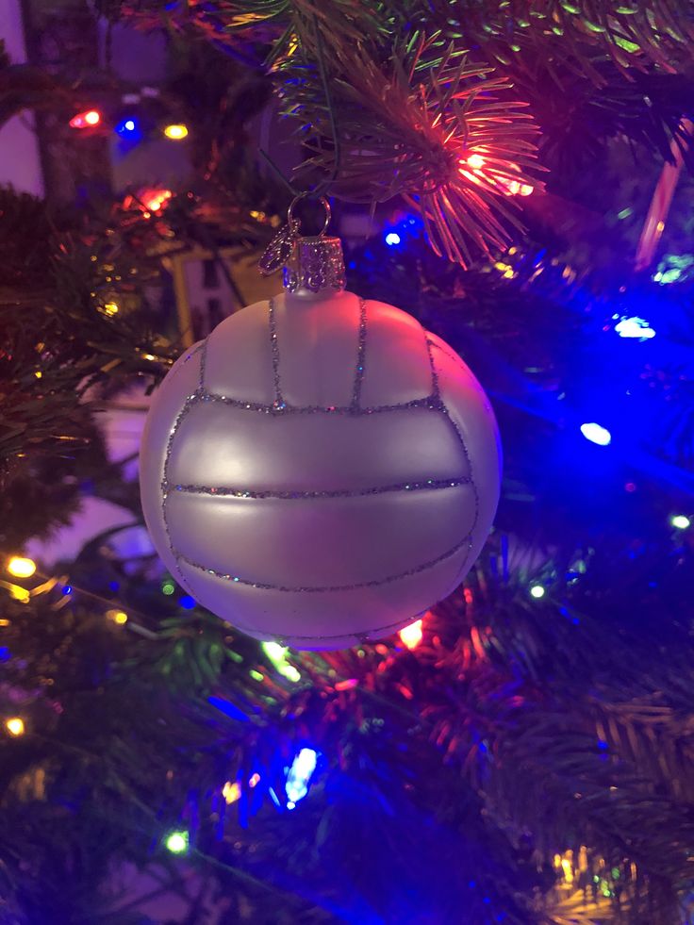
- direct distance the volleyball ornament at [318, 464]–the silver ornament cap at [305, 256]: 4.8cm
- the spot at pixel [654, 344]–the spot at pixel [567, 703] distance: 10.7cm
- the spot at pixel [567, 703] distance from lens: 32.8cm
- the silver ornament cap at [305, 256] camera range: 23.2cm
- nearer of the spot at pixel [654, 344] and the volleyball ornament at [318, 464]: the volleyball ornament at [318, 464]
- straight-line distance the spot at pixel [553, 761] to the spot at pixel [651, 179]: 17.3cm
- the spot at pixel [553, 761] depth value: 31.4cm
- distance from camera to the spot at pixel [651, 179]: 33.6cm
